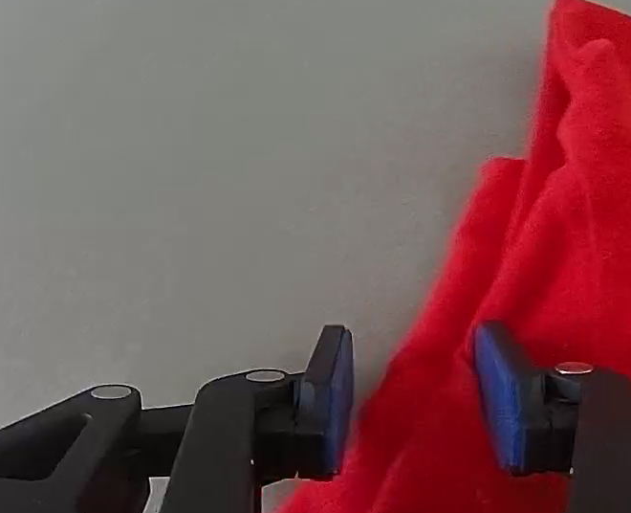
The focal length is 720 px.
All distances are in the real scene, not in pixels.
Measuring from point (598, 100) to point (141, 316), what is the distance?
13.3cm

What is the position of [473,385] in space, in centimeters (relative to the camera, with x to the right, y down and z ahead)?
(3.2, 2.7, 14.2)

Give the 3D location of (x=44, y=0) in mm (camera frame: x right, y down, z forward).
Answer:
(-116, -102, 267)

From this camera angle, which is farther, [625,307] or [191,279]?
[191,279]

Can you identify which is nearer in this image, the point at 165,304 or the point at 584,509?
the point at 584,509

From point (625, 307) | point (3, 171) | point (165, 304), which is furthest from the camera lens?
point (3, 171)

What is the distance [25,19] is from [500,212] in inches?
7.94

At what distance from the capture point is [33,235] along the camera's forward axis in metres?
0.20

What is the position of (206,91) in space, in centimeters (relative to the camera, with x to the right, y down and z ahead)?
(-3.8, -5.5, 23.6)

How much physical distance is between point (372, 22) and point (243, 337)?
144mm

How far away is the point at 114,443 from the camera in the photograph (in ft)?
0.28

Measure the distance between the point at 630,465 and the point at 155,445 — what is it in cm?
6.3

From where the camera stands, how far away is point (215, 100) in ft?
0.77

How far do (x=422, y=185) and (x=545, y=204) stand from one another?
56 mm

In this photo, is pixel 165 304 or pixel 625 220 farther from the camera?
pixel 165 304

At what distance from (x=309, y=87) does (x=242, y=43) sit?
0.114 feet

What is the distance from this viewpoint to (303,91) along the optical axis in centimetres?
23.9

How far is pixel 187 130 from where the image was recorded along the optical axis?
0.735ft

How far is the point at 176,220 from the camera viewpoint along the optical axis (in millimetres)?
201

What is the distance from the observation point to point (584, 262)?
0.495ft

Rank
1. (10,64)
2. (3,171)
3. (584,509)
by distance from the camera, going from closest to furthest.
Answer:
(584,509)
(3,171)
(10,64)

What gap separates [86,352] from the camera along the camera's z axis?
17.6cm

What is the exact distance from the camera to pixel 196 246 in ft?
0.64
